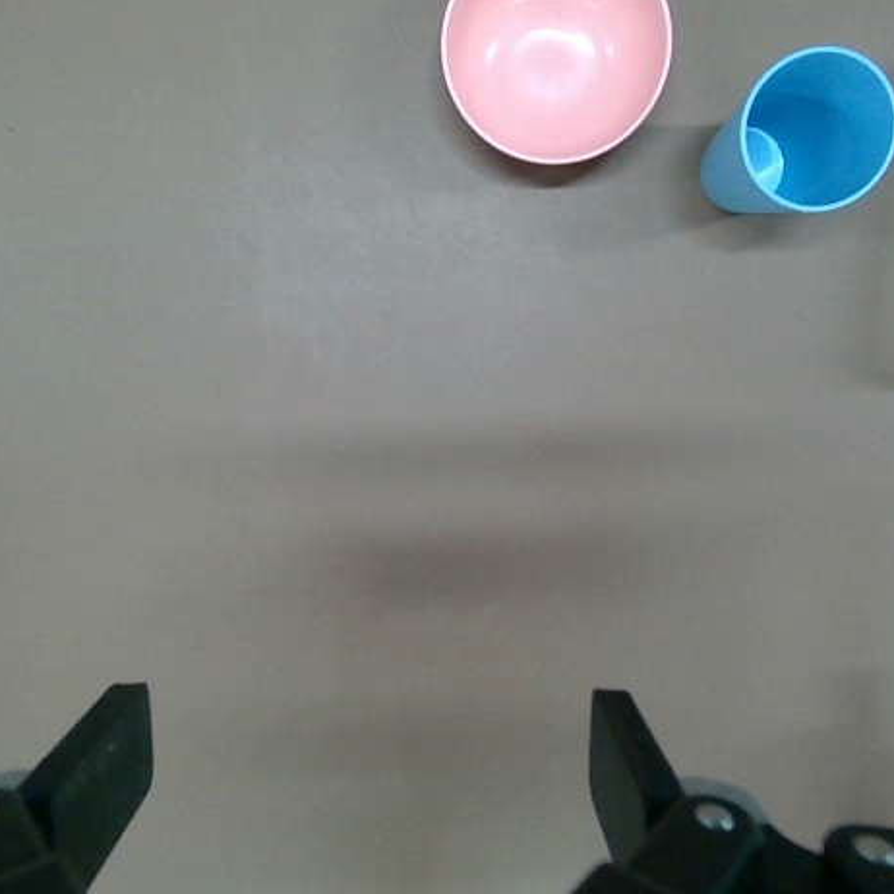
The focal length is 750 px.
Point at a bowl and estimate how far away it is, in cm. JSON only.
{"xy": [558, 51], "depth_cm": 47.0}
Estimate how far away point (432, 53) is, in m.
0.488
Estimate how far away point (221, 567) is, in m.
0.544
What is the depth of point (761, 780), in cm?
55.6
